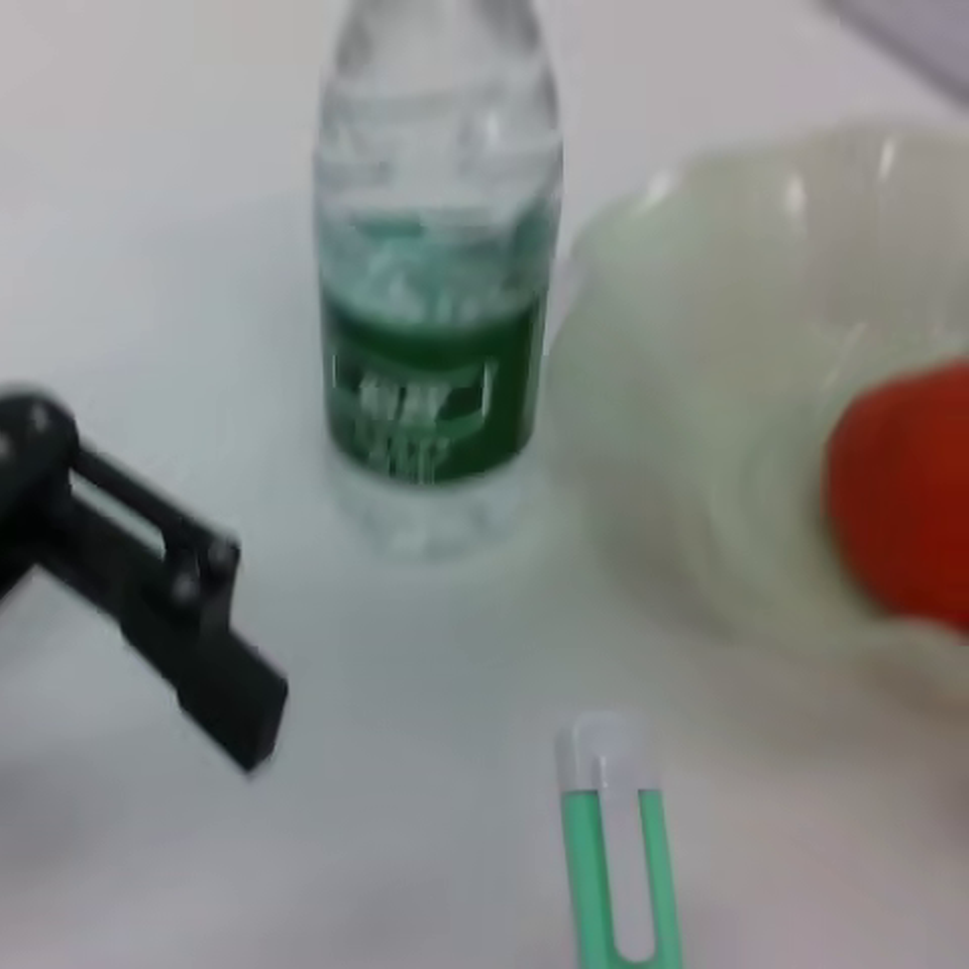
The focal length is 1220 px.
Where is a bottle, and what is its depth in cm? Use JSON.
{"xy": [437, 160], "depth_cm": 26.2}
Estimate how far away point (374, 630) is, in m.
0.333
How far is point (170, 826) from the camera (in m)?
0.296
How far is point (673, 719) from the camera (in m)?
0.310
